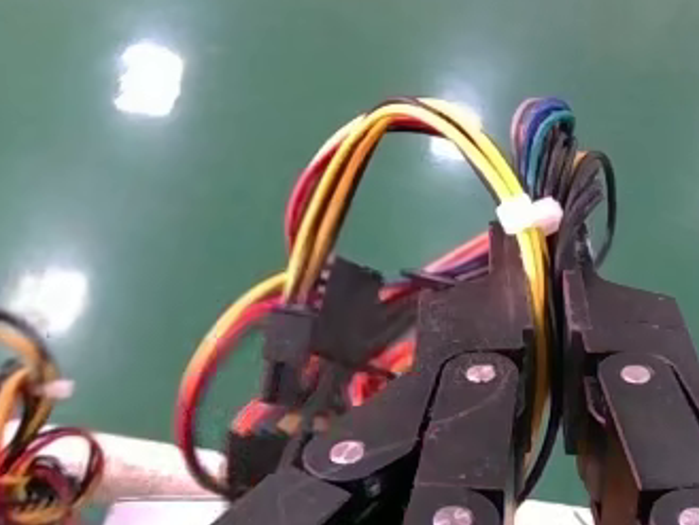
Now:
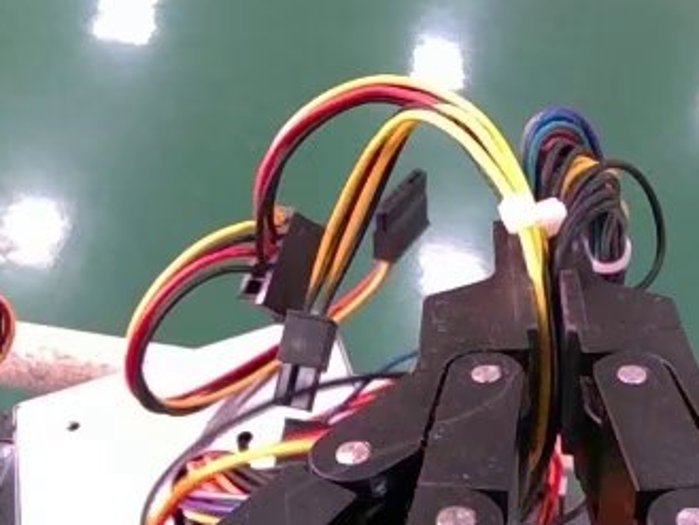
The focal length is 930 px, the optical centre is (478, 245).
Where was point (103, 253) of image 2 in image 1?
[131, 330]
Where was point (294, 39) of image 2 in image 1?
[318, 113]
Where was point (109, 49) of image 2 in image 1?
[137, 124]
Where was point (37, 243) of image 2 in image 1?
[63, 318]
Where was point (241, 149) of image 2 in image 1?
[265, 223]
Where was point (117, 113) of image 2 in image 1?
[144, 188]
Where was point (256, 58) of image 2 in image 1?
[280, 133]
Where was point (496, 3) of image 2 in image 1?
[515, 76]
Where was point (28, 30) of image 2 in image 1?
[59, 107]
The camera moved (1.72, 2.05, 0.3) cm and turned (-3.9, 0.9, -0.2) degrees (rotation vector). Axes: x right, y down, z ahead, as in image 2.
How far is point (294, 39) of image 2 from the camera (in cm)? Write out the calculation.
Same point in image 1: (318, 113)
Lens distortion: small
Without the rotation = (318, 113) rotated by (3.9, -0.9, 0.2) degrees = (301, 47)
Disparity in y = 47 - 39 = 8 px, too small to triangulate
Depth by eye ~ 225.6 cm
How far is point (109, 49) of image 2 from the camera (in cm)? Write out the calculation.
Same point in image 1: (137, 124)
Lens distortion: small
Without the rotation = (137, 124) rotated by (3.9, -0.9, 0.2) degrees = (117, 57)
Disparity in x = 117 - 109 = 8 px, too small to triangulate
Depth by eye ~ 205.9 cm
